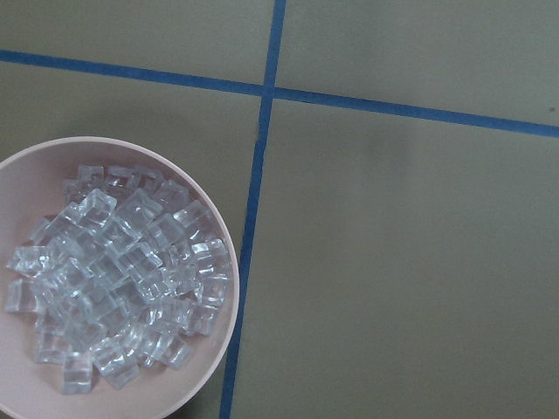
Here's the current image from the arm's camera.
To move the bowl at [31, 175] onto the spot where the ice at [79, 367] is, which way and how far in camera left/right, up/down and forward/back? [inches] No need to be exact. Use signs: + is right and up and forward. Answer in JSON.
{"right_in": 1, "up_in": -6, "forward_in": 1}
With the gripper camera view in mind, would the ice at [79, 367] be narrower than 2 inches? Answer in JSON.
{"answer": true}
